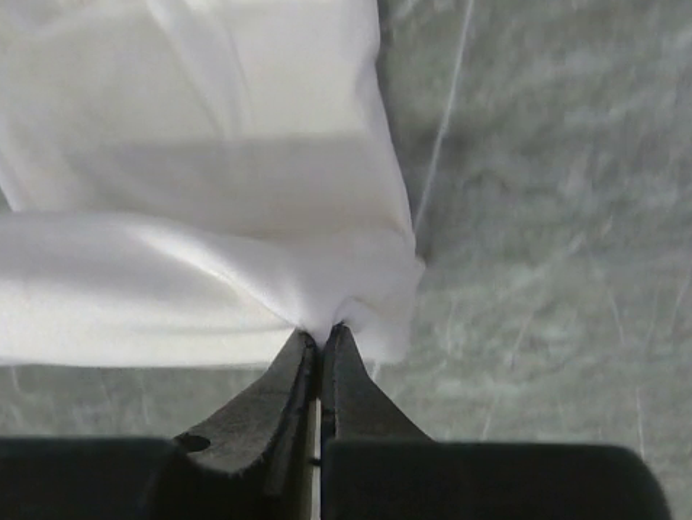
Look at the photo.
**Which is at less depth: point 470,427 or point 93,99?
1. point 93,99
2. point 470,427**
1

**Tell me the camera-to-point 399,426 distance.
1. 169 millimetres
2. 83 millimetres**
2

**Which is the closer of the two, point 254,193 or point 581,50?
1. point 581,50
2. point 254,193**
1

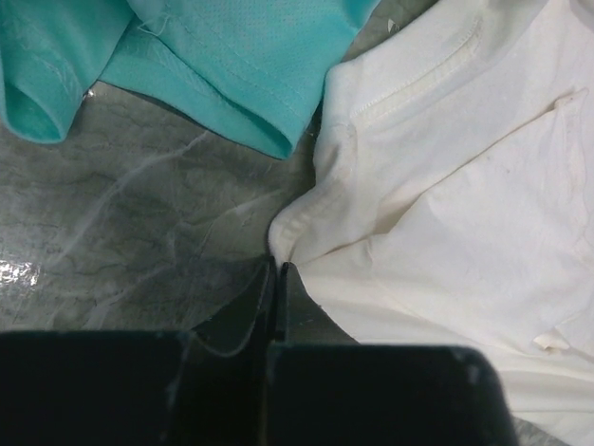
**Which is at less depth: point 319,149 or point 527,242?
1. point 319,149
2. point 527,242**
1

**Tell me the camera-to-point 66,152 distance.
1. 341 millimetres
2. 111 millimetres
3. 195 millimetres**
2

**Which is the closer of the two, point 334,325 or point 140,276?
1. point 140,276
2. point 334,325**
2

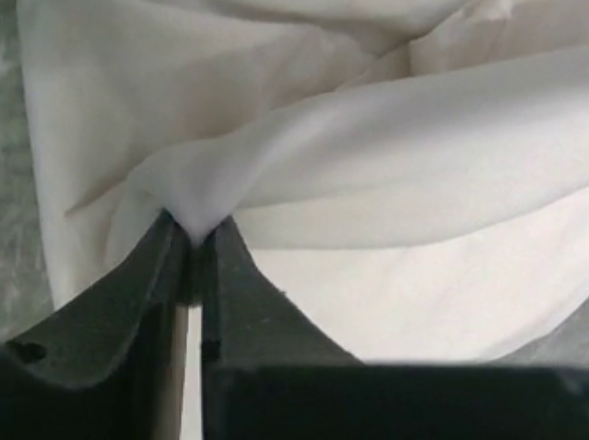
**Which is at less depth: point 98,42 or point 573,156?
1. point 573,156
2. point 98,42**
2

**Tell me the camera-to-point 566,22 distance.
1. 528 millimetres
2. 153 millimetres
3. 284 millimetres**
3

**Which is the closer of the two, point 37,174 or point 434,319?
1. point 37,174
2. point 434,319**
1

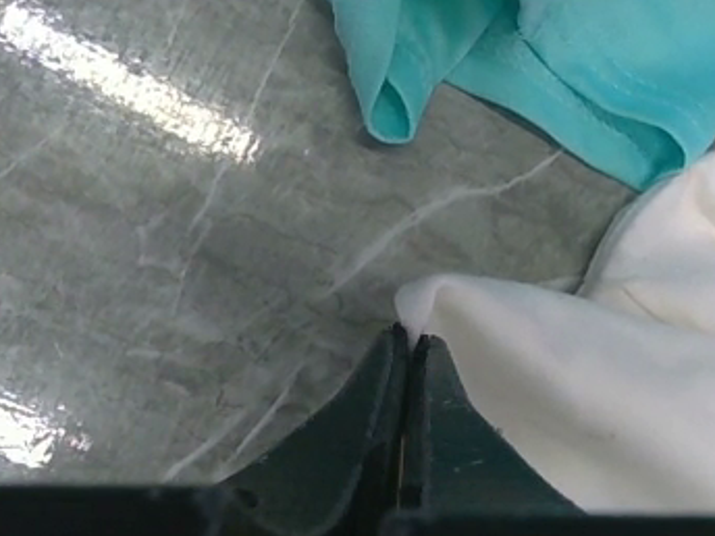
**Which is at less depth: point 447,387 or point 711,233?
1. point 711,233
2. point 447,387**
2

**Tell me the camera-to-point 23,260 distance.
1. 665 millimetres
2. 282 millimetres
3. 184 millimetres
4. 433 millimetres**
3

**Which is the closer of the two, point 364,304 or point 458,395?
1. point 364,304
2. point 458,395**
2

